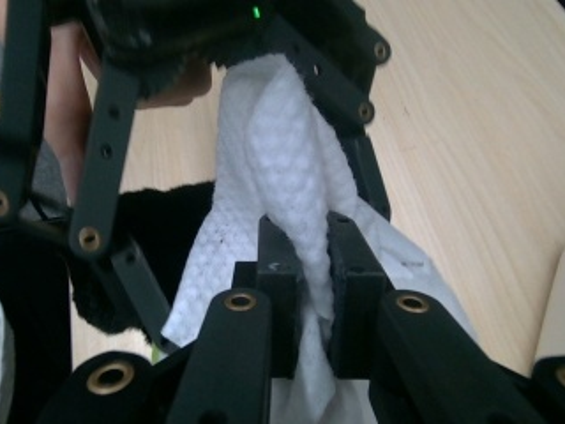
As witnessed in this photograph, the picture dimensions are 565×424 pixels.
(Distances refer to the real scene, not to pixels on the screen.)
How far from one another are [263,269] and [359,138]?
0.08m

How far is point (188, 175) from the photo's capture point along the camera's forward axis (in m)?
0.36

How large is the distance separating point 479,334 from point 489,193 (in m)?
0.14

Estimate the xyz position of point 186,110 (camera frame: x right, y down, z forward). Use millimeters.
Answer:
(-99, -105, 391)

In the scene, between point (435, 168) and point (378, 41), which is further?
point (435, 168)

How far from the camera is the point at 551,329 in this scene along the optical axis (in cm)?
29.4

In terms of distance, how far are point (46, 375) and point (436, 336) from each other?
437 mm

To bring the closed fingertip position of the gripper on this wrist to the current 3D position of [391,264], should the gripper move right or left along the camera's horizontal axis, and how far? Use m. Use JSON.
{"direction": "right", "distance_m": 0.031}

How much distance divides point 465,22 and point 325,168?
484mm

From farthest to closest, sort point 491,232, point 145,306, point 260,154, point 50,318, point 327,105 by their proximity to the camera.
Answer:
point 50,318
point 491,232
point 327,105
point 145,306
point 260,154

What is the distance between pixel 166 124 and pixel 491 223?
32.3 cm

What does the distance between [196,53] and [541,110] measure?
1.424 ft

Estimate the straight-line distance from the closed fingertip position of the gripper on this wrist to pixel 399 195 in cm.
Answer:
27.3

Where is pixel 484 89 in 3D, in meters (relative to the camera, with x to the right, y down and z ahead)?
(0.221, -0.135, 0.428)

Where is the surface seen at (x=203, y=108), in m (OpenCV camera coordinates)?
(-0.082, -0.107, 0.394)

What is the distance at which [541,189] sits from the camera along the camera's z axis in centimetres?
37.4

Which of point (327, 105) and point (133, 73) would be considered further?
point (327, 105)

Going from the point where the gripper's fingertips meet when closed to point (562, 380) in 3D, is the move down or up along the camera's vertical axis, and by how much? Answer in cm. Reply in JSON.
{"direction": "down", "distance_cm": 1.7}

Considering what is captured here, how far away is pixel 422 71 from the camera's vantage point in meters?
0.43

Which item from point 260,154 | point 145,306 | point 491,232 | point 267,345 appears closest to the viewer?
point 267,345

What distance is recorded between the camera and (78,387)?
0.170 ft

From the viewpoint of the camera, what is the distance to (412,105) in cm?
41.2

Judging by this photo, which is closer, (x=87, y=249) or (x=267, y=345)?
(x=267, y=345)

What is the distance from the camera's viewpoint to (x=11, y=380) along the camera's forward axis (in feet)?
1.13

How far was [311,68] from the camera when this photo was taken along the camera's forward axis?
12.9 centimetres

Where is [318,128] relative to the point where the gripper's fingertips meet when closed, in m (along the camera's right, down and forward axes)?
(0.005, -0.027, -0.018)

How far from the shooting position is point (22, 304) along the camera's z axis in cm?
38.8
